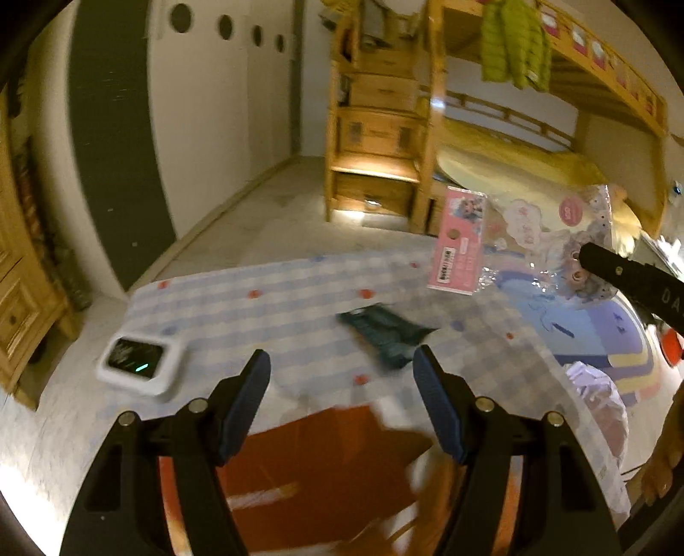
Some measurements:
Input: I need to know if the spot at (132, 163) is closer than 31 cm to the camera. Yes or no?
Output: no
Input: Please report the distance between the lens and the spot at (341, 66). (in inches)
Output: It's 34.2 in away.
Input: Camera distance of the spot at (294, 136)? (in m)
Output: The camera is 2.108 m from the spot at (294, 136).
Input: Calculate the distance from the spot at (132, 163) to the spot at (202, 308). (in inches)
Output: About 34.1 in, straight-line.
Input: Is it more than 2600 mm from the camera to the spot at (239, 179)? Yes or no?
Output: no
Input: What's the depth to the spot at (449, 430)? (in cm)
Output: 7.0 cm.
